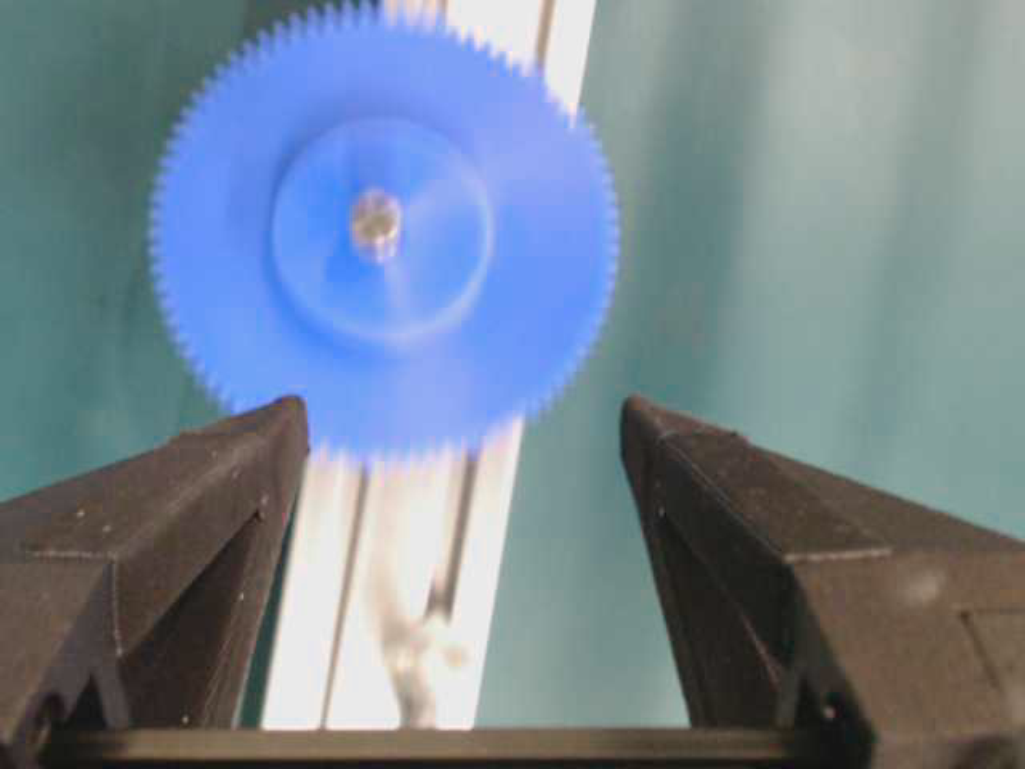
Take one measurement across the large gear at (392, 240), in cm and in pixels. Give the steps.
Physical size ≈ 12.0 cm
Opposite edges: (167, 151), (599, 322)
Size in the image = √((599 − 167)² + (322 − 151)²) = 465 px
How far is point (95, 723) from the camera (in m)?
0.092
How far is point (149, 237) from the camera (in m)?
0.315
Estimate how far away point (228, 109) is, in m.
0.257
